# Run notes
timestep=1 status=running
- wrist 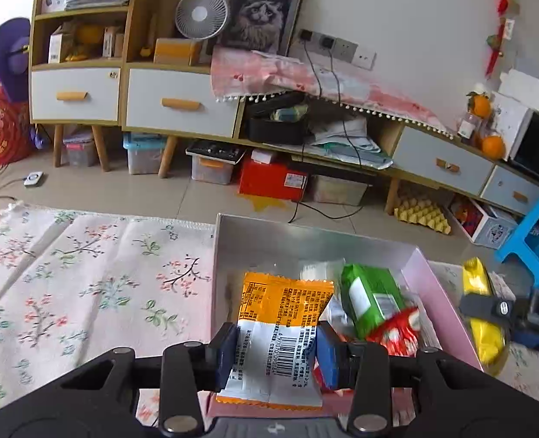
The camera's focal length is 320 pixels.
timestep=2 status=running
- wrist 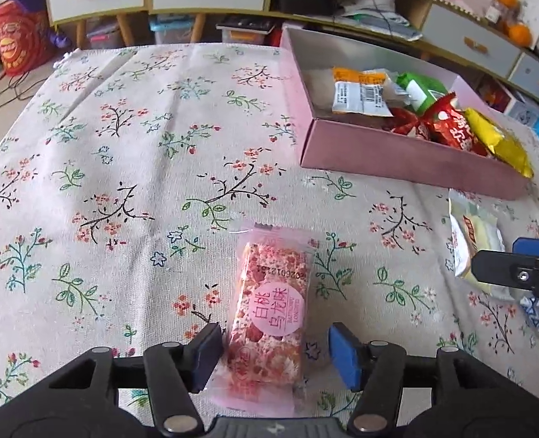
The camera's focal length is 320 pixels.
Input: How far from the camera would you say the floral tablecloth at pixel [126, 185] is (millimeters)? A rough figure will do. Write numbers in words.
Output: Two hundred nine millimetres.
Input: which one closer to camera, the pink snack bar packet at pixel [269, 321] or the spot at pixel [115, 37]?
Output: The pink snack bar packet at pixel [269, 321].
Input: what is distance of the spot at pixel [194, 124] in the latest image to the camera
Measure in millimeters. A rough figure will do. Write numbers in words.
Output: Two hundred fifty-six millimetres.
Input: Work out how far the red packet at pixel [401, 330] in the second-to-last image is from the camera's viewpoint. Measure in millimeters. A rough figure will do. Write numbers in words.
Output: Two hundred thirty-six millimetres.
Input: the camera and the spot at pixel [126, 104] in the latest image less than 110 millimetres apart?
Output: No.
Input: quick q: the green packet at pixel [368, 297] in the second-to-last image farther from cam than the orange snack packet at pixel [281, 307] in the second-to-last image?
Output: Yes.
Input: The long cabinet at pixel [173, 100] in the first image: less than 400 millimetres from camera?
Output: No.
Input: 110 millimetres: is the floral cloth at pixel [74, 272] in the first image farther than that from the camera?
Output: Yes.
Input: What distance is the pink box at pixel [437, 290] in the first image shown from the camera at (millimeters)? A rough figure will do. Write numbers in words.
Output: Three hundred twenty millimetres.
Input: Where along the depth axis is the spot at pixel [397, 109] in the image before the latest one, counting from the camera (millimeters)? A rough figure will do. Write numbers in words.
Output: Nine hundred seventy-nine millimetres.
